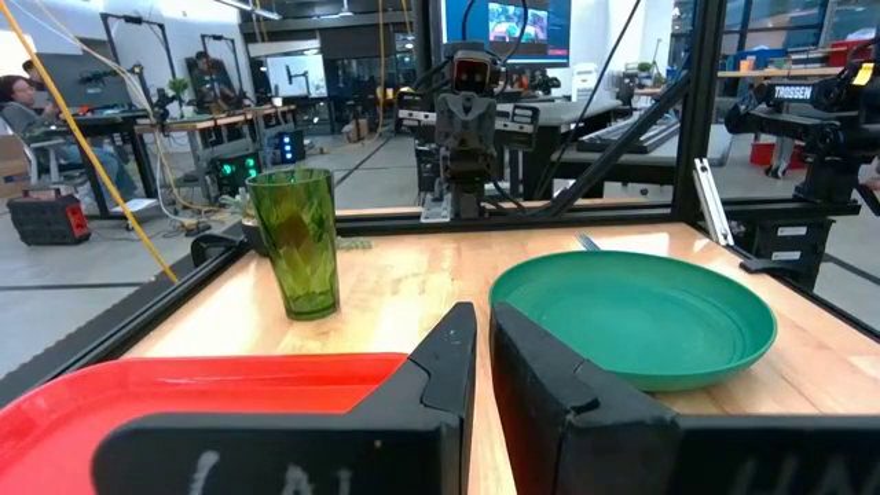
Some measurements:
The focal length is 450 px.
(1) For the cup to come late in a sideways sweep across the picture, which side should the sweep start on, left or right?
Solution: Right
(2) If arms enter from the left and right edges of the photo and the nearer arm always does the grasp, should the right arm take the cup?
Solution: No
